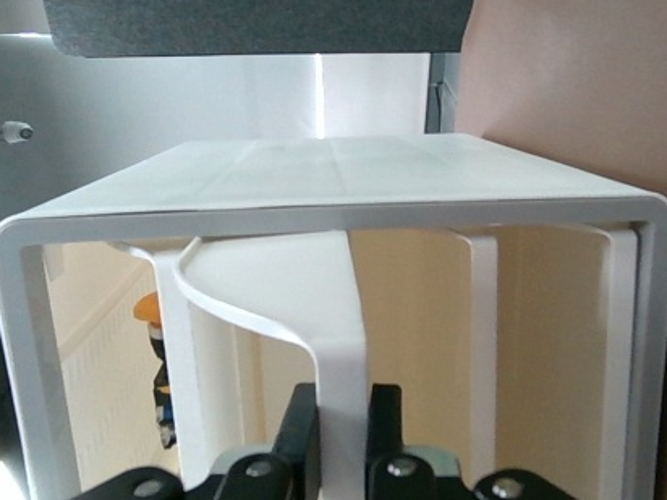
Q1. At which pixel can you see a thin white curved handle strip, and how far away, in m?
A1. (331, 313), 0.175 meters

